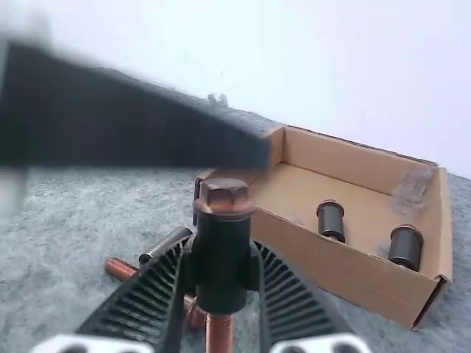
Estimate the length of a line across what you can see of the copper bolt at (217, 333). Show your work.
True span: about 1.0 cm
Opposite edges: (206, 333), (232, 333)
Span in the image = 232 - 206 = 26 px
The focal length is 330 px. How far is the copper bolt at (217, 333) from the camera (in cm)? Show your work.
Depth = focal length * true span / span in the image = 330 * 1.0 / 26 = 12.7 cm
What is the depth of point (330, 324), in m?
0.082
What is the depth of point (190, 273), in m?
0.116
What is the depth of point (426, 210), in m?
0.271
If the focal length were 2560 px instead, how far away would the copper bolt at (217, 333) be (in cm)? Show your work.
Depth = focal length * true span / span in the image = 2560 * 1.0 / 26 = 98.5 cm
